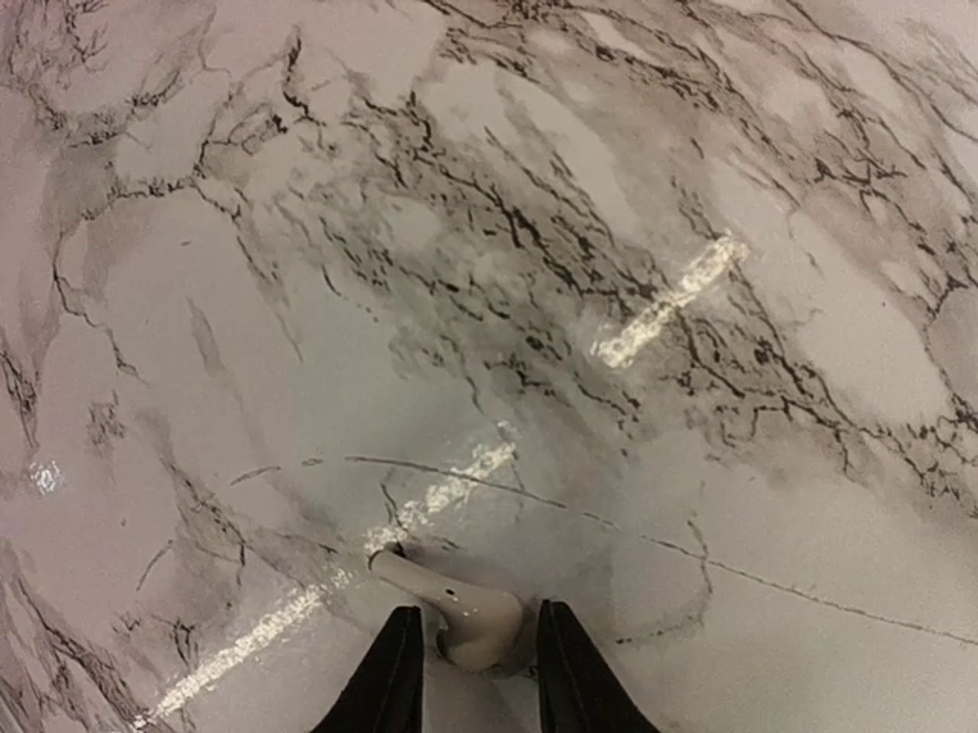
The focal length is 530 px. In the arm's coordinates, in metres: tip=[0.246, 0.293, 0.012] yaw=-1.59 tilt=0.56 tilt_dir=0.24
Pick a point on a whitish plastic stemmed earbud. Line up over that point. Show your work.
Whitish plastic stemmed earbud: at (483, 617)
Going straight down, the gripper lands at: (482, 628)
Gap right in the picture ~ 0.000 m
Gap up in the picture ~ 0.003 m
Picture right, in the arm's axes = (cos(yaw), sin(yaw)) = (cos(-1.59), sin(-1.59)) = (-0.019, -1.000)
Picture up, in the arm's axes = (-sin(yaw), cos(yaw)) = (1.000, -0.019)
Move = gap right * picture right + gap up * picture up = 0.000 * (-0.019, -1.000) + 0.003 * (1.000, -0.019) = (0.003, 0.000) m
Target = tip + move = (0.246, 0.293) + (0.003, 0.000) = (0.249, 0.293) m
Distance to move = sqrt(0.003**2 + 0.000**2) = 0.003 m
Lined up already (within 0.02 m)? 0.003 < 0.02, so yes
